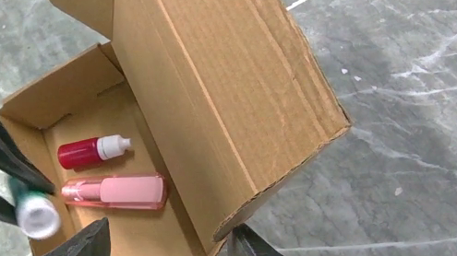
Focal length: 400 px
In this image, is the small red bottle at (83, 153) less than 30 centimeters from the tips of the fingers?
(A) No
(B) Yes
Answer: B
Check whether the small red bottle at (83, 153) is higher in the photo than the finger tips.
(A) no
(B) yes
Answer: B
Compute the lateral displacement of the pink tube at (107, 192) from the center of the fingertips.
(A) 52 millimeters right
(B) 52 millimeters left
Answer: B
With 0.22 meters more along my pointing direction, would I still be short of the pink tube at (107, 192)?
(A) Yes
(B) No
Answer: B
